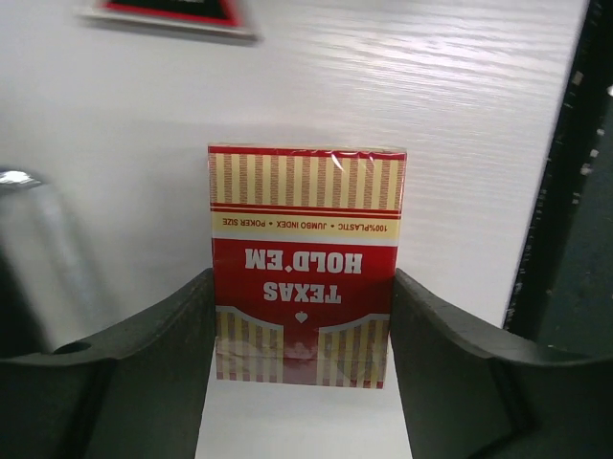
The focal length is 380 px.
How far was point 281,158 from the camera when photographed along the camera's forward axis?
119 mm

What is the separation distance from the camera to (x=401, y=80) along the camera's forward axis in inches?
6.02

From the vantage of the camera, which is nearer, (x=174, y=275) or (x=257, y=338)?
(x=257, y=338)

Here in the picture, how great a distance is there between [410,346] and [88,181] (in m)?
0.152

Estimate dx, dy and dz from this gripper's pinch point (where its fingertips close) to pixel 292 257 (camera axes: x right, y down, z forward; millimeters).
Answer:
(-4, -9, -22)

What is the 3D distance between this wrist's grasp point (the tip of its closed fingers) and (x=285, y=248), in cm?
2.7

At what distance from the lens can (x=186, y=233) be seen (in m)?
0.171

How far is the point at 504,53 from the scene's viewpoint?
0.149 metres

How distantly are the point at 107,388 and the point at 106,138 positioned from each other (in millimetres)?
134

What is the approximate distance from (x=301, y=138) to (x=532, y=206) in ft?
0.347

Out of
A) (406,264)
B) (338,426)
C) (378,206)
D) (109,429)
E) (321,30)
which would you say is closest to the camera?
(109,429)

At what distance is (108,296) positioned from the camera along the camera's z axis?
17.8cm

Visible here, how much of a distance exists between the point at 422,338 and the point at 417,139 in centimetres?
9.2

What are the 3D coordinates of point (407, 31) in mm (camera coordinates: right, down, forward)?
(39, -81, 148)

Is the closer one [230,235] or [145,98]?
[230,235]

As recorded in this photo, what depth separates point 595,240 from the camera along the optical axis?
0.533ft

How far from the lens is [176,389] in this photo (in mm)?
91

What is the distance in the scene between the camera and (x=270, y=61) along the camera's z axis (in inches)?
6.01

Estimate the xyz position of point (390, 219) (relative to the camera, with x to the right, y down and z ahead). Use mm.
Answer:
(27, -4, 124)

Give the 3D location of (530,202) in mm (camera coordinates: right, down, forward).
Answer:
(97, -13, 163)

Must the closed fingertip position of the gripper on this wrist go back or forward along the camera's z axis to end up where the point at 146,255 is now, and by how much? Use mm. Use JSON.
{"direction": "forward", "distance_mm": 25}

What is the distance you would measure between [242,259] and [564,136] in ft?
0.468

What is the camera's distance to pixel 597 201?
0.521ft

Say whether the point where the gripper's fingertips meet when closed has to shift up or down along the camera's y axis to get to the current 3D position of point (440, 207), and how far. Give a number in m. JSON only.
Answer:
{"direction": "up", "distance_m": 0.029}

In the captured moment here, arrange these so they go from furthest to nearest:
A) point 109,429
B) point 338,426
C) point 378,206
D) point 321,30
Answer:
point 338,426 → point 321,30 → point 378,206 → point 109,429

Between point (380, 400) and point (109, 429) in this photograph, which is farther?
point (380, 400)

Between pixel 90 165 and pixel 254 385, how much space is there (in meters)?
0.130
